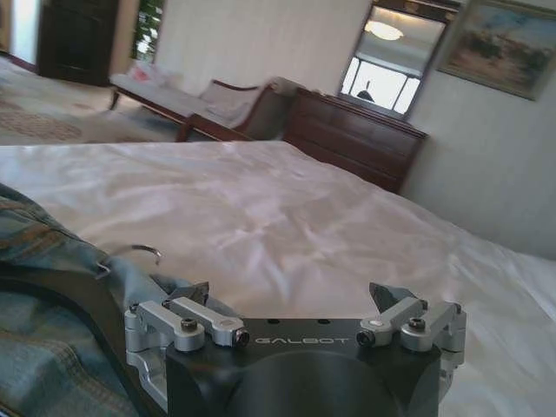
Query: Measure how far the silver hook seen at (149, 249) and the surface at (521, 363) are from each other.
[a] 0.391 m [b] 0.878 m [c] 0.586 m
Result: c
Query: Which one's nearer, the silver hook seen at (149, 249) or the surface at (261, 181)?
[a] the surface at (261, 181) [b] the silver hook seen at (149, 249)
Result: b
Query: I'd like the distance from the camera to the surface at (407, 105).
[a] 4.984 m [b] 3.018 m
Result: b
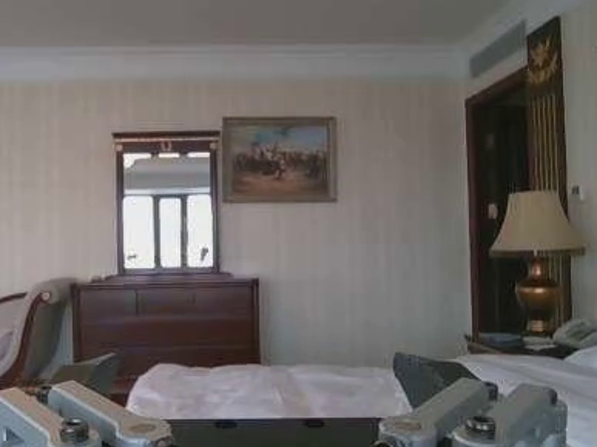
Query: Measure how far the surface at (178, 33) and the surface at (383, 375) are from each other.
[a] 9.785 m [b] 5.105 m [c] 1.389 m [d] 2.663 m
Result: d
Query: Which one's nearer, the surface at (383, 375) or the surface at (548, 20)?
[a] the surface at (548, 20) [b] the surface at (383, 375)
Result: b
Query: I'd like the distance from the camera to the surface at (178, 33).
[a] 13.219 m [b] 7.171 m [c] 2.110 m [d] 3.890 m
Result: d
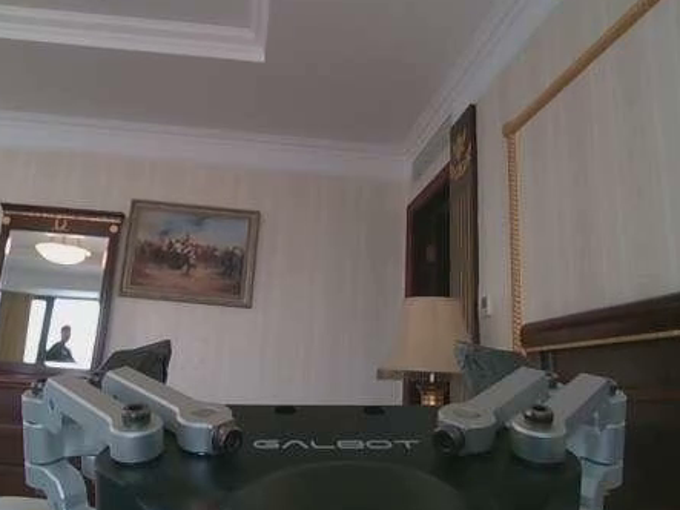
Query: Measure how far the dark headboard seen at (677, 351) and the lamp seen at (424, 340) are from each other.
[a] 0.735 m [b] 1.063 m
Result: b
Query: Which one's nearer, the dark headboard seen at (677, 351) or the lamp seen at (424, 340)?
[a] the dark headboard [b] the lamp
Result: a
Query: I'd like the distance from the camera to the surface at (252, 195).
[a] 7.272 m [b] 3.757 m [c] 1.941 m [d] 1.003 m
Result: b
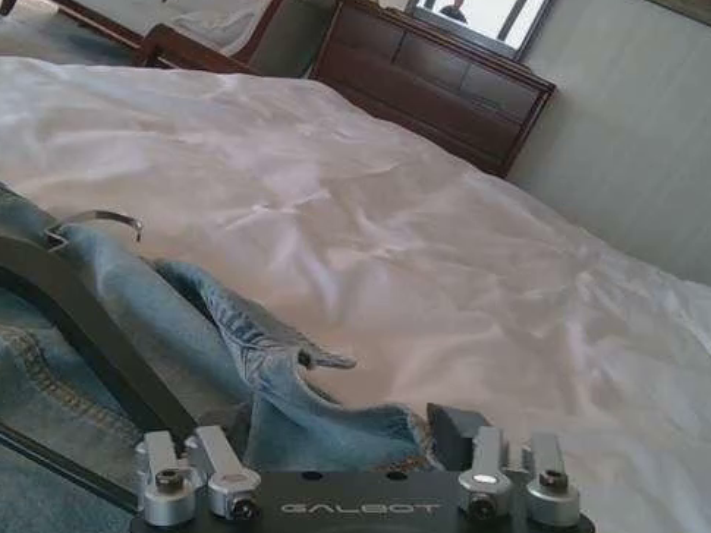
Query: Measure how far the surface at (700, 403) and the surface at (374, 378) are from each other.
[a] 0.427 m [b] 0.212 m
Result: a
Query: Which one's nearer, the surface at (374, 378) or the surface at (251, 49)?
[a] the surface at (251, 49) [b] the surface at (374, 378)
Result: b
Query: I'd like the distance from the camera to the surface at (400, 35).
[a] 2.856 m [b] 1.792 m
Result: a
